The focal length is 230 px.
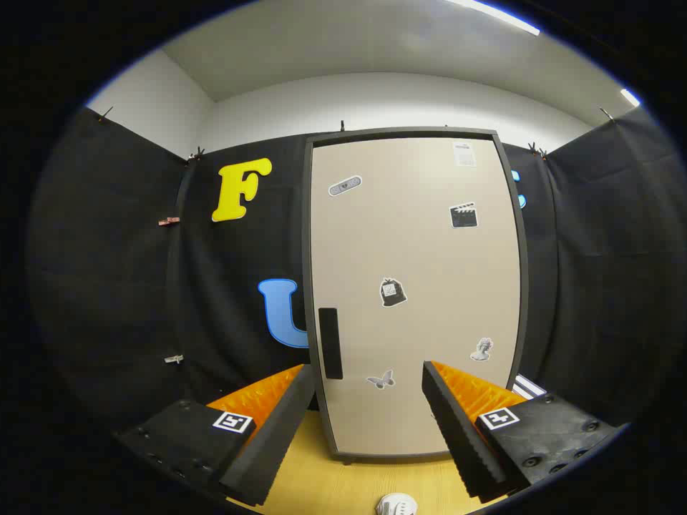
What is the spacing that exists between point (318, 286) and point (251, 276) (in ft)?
1.794

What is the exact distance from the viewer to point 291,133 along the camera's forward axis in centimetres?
92.7

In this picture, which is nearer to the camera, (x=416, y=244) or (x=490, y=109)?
(x=416, y=244)

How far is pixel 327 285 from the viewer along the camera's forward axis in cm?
38.9

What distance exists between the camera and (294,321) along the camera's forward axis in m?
0.795

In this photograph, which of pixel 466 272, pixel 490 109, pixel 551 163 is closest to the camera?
pixel 466 272

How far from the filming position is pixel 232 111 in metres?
0.976

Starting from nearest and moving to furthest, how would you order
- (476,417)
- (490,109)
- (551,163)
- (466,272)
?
(476,417)
(466,272)
(551,163)
(490,109)

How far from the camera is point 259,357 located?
2.637ft

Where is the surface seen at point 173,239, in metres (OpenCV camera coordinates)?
(-0.761, -0.101, 0.842)

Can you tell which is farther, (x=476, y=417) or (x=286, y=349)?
(x=286, y=349)

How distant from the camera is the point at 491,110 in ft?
2.839

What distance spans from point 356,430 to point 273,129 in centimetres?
131.4

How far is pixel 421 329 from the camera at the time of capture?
1.107ft

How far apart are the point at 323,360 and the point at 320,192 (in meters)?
0.348

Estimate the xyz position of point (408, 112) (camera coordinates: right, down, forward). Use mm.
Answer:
(290, -822, 909)

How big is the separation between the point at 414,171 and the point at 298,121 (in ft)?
2.919

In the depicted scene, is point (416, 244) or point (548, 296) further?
point (548, 296)

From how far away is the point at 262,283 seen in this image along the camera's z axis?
832 millimetres

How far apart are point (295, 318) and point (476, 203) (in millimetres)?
702

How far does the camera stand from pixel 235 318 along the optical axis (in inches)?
32.47

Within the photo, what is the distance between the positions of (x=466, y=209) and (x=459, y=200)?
0.065 feet

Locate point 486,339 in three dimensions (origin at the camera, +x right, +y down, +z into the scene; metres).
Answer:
(0.228, 0.151, 0.304)
